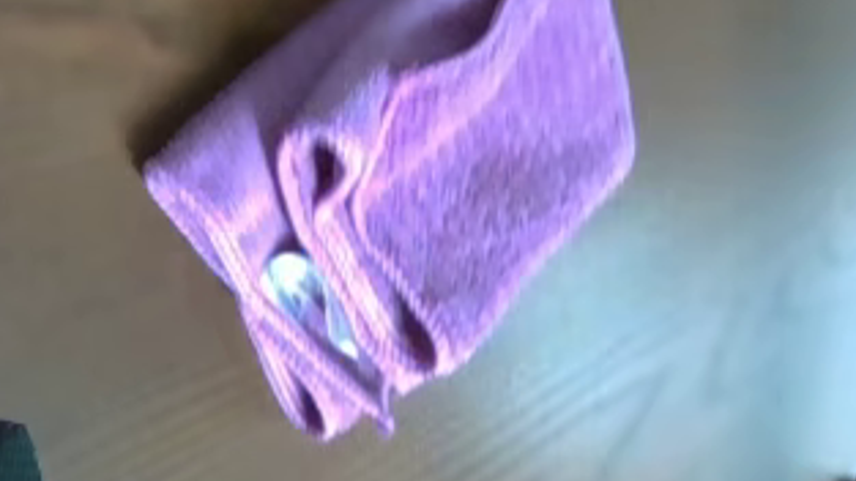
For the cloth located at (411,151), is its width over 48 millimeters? yes
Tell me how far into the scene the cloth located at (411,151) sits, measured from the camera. 22.5 centimeters
